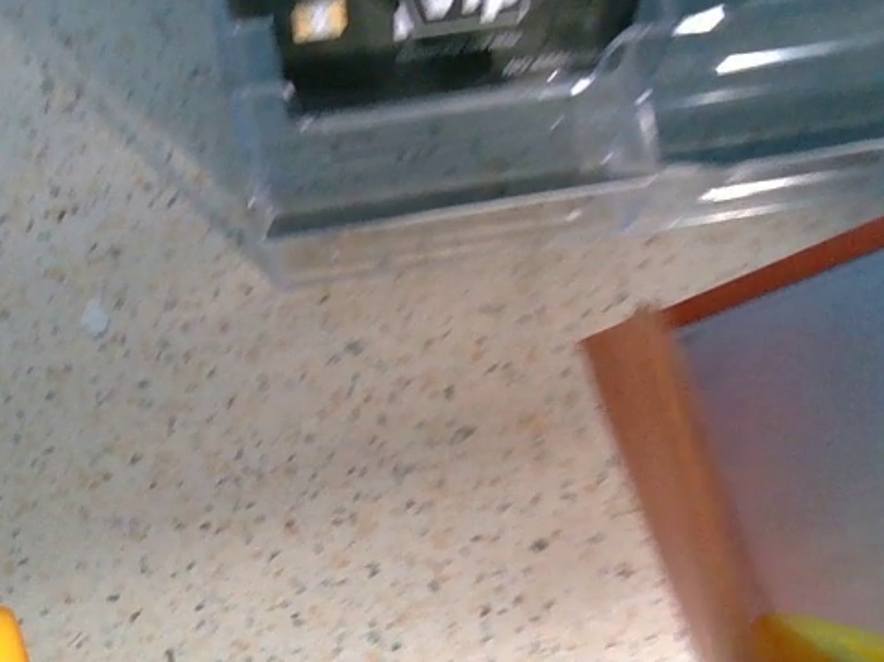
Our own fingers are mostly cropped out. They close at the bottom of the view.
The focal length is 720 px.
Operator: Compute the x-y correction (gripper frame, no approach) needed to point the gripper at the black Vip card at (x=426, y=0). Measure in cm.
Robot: right 0.9 and up 7.7
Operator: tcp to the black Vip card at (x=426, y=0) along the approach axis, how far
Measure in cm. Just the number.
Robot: 11.2
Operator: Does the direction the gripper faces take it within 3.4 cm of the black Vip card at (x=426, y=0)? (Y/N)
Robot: N
